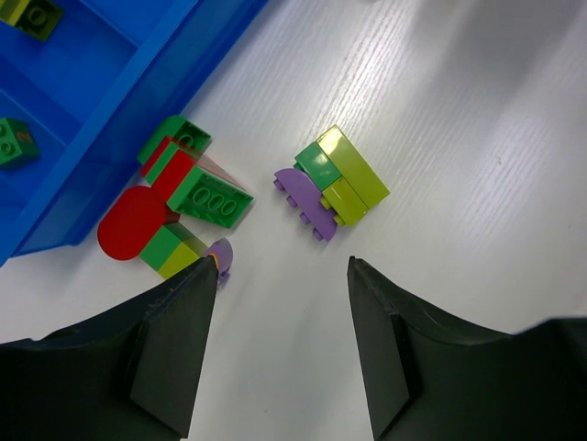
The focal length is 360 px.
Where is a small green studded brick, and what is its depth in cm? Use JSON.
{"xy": [19, 149], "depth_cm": 28.1}
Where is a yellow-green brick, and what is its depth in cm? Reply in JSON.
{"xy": [335, 144], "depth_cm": 25.7}
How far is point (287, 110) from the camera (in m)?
0.286
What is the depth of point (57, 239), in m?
0.270
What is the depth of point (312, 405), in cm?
30.2
